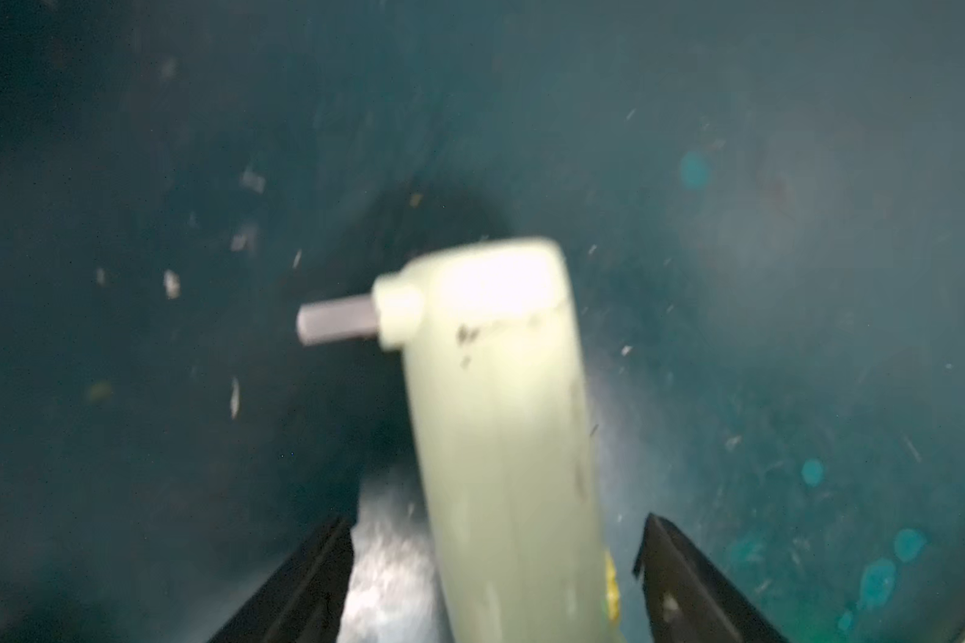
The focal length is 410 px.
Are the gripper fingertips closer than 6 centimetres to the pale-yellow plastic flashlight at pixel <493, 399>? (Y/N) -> Y
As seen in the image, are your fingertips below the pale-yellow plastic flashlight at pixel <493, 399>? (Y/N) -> Y
